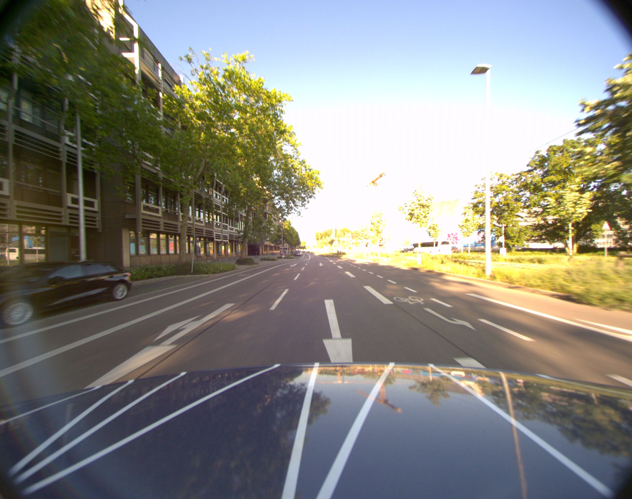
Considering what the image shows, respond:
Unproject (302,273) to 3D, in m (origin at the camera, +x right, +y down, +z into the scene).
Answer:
(-1.00, 1.54, 15.52)

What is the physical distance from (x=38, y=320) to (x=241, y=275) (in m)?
10.5

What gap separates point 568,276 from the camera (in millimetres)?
6665

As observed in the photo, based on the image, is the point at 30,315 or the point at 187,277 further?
the point at 187,277

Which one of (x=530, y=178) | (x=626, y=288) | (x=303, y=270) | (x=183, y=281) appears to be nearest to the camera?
(x=626, y=288)

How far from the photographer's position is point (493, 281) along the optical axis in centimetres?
849

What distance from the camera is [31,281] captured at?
21.4ft

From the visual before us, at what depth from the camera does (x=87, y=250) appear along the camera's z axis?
16.3m

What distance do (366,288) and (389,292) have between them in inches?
45.7

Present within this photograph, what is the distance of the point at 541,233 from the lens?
3629cm

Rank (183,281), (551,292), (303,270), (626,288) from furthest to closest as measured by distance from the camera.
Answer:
1. (303,270)
2. (183,281)
3. (551,292)
4. (626,288)

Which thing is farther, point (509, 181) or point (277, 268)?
point (509, 181)

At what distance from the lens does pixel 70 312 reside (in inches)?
269

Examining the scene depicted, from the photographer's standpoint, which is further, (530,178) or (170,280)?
(530,178)

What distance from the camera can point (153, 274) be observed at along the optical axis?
13.3 metres

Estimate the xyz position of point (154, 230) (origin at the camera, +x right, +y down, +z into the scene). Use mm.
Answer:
(-13394, -1743, 18245)

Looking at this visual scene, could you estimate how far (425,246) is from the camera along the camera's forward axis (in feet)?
165

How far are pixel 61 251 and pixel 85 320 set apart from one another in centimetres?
1633

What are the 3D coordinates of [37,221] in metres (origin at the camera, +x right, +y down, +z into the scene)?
(-16.97, -1.84, 13.46)

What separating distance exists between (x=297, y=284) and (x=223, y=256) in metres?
26.9

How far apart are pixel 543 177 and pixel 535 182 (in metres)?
3.57

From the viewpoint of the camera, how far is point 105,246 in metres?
16.3

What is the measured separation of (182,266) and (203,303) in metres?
9.86
